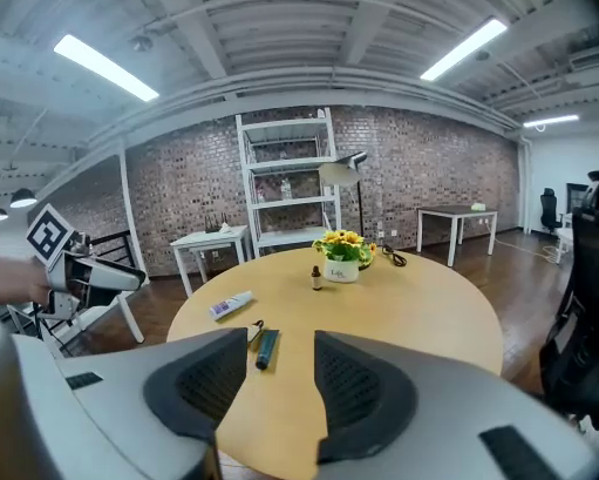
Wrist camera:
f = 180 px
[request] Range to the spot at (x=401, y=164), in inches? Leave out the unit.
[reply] 98.3
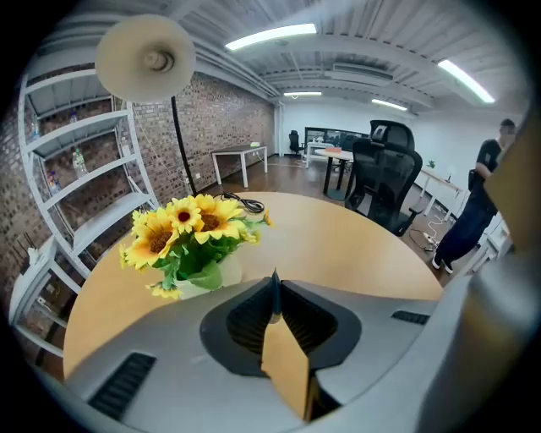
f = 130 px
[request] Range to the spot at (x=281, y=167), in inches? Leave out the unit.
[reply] 152.6
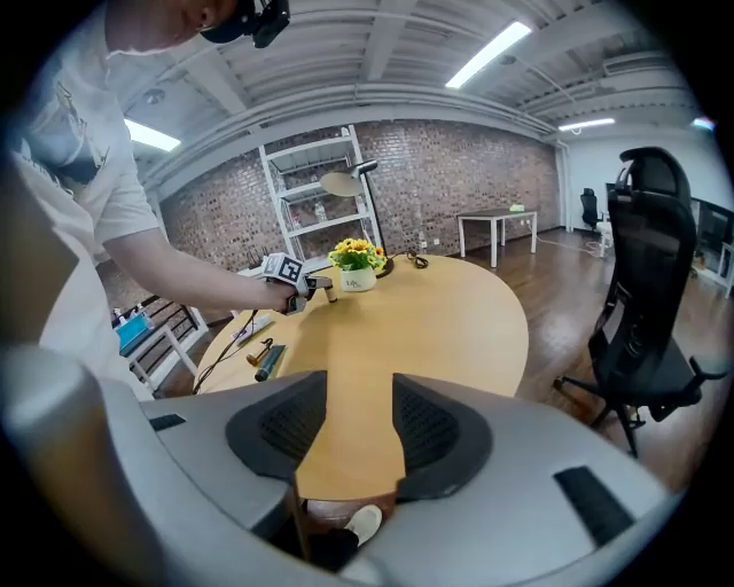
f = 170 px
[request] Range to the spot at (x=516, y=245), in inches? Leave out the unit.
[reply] 104.0
